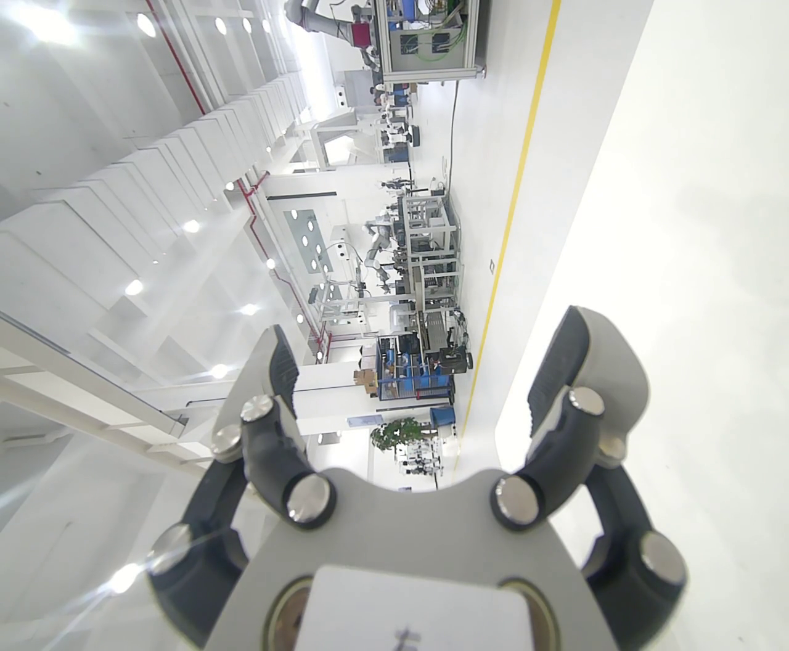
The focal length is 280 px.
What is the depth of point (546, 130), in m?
1.691
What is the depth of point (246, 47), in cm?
435.6
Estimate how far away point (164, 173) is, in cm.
302.4
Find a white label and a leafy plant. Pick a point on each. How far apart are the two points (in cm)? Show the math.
White label: pixel (354, 609), depth ~ 4.4 cm
Leafy plant: pixel (404, 430), depth ~ 592.4 cm
Difference across the image ~ 269.9 cm
Depth difference = 592.4 - 4.4 = 588.0 cm
Straight-line distance = sqrt(difference across the image**2 + depth difference**2) = sqrt(269.9**2 + 588.0**2) = 647.0 cm
